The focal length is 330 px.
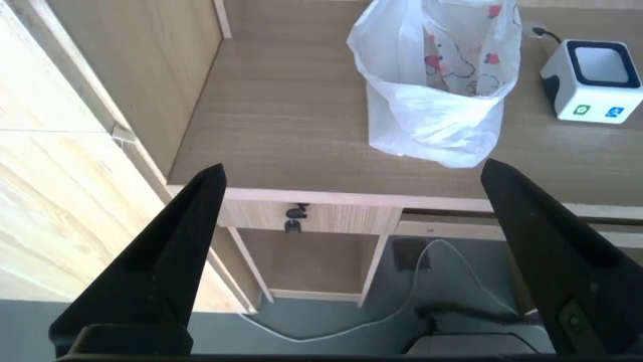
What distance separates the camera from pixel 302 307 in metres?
0.99

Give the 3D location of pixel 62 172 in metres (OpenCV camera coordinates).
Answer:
(-0.292, -0.020, 0.383)

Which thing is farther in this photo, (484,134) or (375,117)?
(375,117)

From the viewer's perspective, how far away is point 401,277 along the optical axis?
103.5 centimetres

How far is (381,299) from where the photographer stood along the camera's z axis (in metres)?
1.00

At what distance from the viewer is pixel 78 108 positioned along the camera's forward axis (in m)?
0.30

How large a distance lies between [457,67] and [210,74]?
0.39m

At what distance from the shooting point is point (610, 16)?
2.057 feet

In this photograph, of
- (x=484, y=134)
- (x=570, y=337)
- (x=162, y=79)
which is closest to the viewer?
(x=570, y=337)

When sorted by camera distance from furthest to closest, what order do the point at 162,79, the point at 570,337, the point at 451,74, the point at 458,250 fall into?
the point at 458,250 > the point at 451,74 > the point at 162,79 > the point at 570,337

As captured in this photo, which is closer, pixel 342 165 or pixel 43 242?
pixel 342 165

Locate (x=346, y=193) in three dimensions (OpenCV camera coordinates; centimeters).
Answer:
(3.2, 0.5, 40.6)

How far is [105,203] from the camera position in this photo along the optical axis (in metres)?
0.44

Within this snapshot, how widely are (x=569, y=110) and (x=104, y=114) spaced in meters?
0.56

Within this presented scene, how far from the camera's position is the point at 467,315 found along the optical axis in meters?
0.97

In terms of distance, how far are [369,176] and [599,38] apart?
1.726ft

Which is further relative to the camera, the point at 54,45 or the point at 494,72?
the point at 494,72

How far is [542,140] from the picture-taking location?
0.46 meters

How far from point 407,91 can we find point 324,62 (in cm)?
22.2

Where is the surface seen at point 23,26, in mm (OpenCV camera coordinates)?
(-205, -114, 234)

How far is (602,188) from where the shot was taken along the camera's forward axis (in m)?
0.41

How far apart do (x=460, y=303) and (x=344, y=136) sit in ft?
2.52

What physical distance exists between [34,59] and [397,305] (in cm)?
96.2
